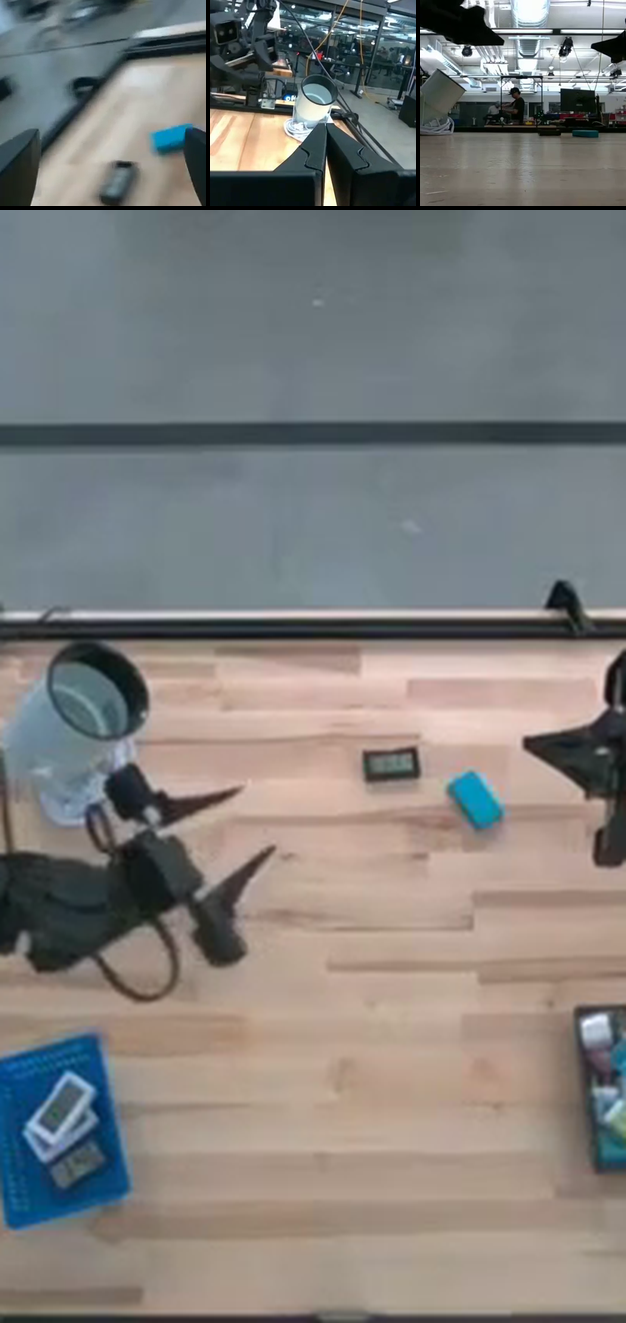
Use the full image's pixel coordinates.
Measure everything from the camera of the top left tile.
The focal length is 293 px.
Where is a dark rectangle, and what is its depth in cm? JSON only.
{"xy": [116, 181], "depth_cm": 37.3}
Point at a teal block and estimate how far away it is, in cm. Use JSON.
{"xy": [170, 138], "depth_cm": 40.0}
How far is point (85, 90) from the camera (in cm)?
63.3
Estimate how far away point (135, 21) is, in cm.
397.1
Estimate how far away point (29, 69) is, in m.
3.970
